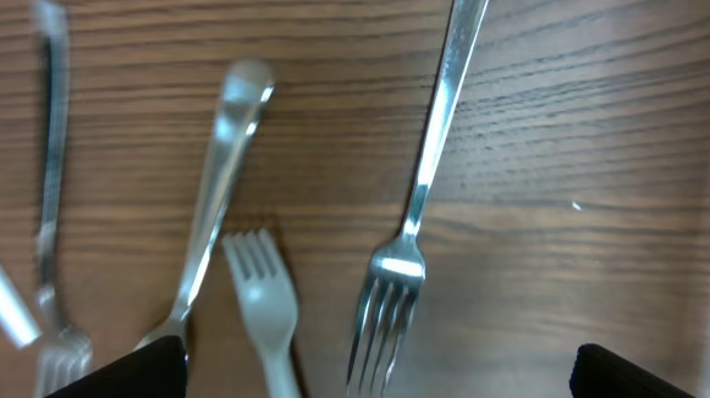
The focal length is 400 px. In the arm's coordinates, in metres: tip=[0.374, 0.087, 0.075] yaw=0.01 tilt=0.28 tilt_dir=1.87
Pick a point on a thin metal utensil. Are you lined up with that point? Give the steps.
Thin metal utensil: pixel (397, 265)
Going straight down, the gripper lands at: (394, 260)
Offset right in the image ~ 0.001 m
Offset up in the image ~ -0.002 m
Image right, in the arm's axes = (cos(yaw), sin(yaw)) = (cos(0.01), sin(0.01)) = (1.000, 0.010)
Image up, in the arm's axes = (-sin(yaw), cos(yaw)) = (-0.010, 1.000)
Move = offset right * image right + offset up * image up = 0.001 * (1.000, 0.010) + (-0.002) * (-0.010, 1.000) = (0.001, -0.002) m
Goal = tip + move = (0.374, 0.087) + (0.001, -0.002) = (0.375, 0.085) m
Distance to move = sqrt(0.001**2 + (-0.002)**2) = 0.002 m
Lined up (within 0.02 m)? 0.002 < 0.02, so yes
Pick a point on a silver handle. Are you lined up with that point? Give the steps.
Silver handle: pixel (451, 70)
Going straight down, the gripper lands at: (394, 260)
Offset right in the image ~ 0.022 m
Offset up in the image ~ 0.079 m
Image right, in the arm's axes = (cos(yaw), sin(yaw)) = (cos(0.01), sin(0.01)) = (1.000, 0.010)
Image up, in the arm's axes = (-sin(yaw), cos(yaw)) = (-0.010, 1.000)
Move = offset right * image right + offset up * image up = 0.022 * (1.000, 0.010) + 0.079 * (-0.010, 1.000) = (0.021, 0.079) m
Goal = tip + move = (0.374, 0.087) + (0.021, 0.079) = (0.395, 0.166) m
Distance to move = sqrt(0.021**2 + 0.079**2) = 0.082 m
Lined up (within 0.02 m)? 0.082 >= 0.02, so no
